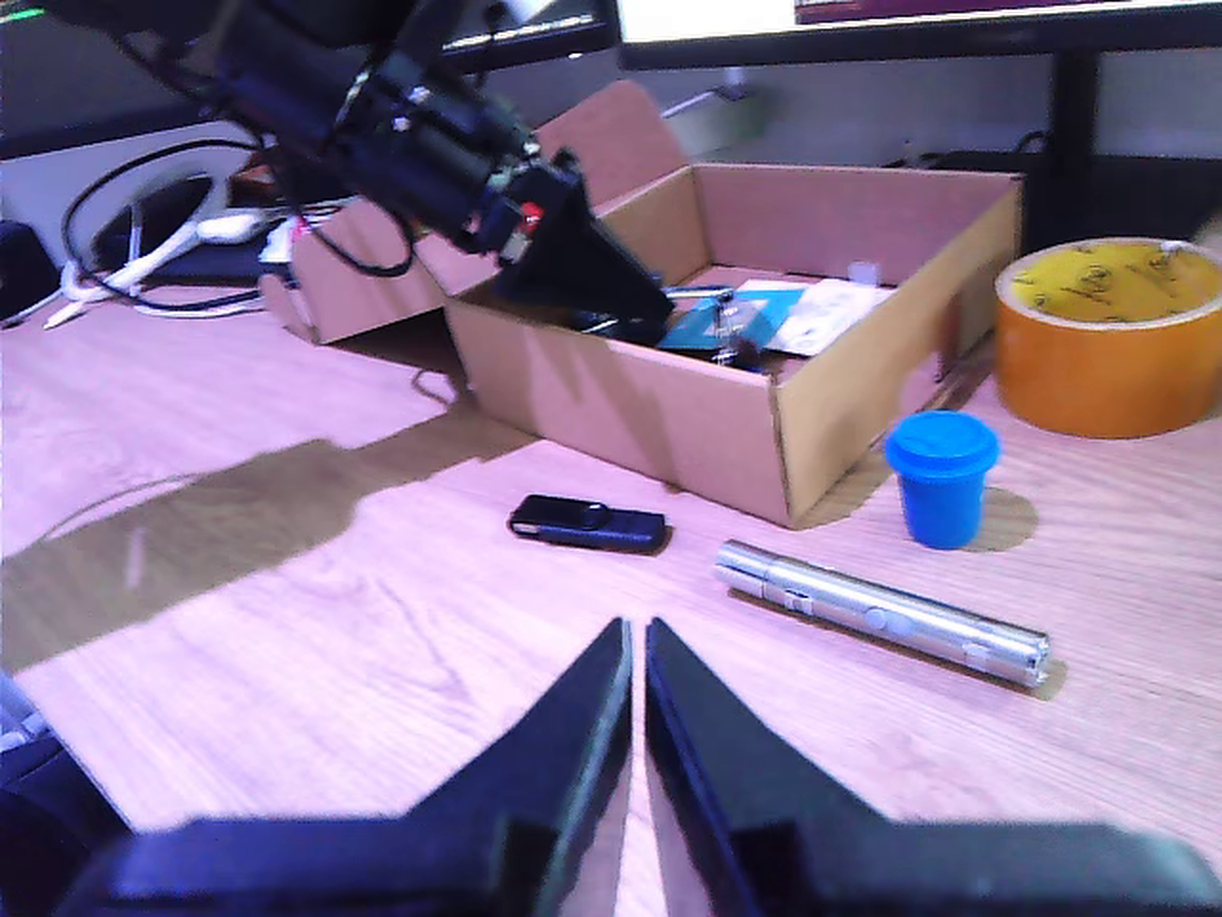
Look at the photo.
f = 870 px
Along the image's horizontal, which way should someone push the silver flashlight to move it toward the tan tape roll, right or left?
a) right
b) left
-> a
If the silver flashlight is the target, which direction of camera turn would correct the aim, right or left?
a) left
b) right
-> b
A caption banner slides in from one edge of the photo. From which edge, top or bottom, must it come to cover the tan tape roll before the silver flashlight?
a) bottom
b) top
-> b
